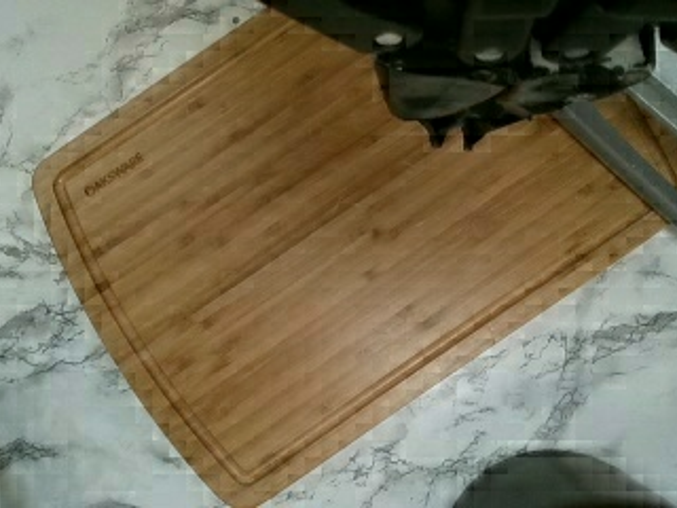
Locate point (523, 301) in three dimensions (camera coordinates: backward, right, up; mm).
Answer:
(-452, 128, -33)

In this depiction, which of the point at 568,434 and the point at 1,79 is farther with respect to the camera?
the point at 1,79

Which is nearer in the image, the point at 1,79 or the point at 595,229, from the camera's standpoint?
the point at 595,229

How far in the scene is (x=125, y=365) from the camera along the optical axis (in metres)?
0.473

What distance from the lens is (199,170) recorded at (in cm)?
48.3

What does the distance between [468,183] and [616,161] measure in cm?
10.0

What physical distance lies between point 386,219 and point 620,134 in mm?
171

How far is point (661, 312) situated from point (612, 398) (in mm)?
70

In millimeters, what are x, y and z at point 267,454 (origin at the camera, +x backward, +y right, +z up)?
(-458, -49, -140)

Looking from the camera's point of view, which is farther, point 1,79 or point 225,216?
point 1,79

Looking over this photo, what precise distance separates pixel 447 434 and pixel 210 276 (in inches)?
7.98

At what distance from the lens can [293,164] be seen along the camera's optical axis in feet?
1.565

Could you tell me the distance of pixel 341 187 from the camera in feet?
1.548

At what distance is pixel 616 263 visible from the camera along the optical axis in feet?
1.529

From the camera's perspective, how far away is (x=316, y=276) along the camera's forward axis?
46.6 centimetres

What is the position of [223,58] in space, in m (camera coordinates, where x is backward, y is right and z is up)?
(-0.496, -0.088, 0.149)

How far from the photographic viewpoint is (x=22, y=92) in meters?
0.517

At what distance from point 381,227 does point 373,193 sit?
2.5 cm

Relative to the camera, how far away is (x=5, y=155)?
51.1 cm

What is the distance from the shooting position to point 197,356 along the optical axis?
1.533 feet

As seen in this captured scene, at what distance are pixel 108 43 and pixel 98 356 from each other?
0.245 m
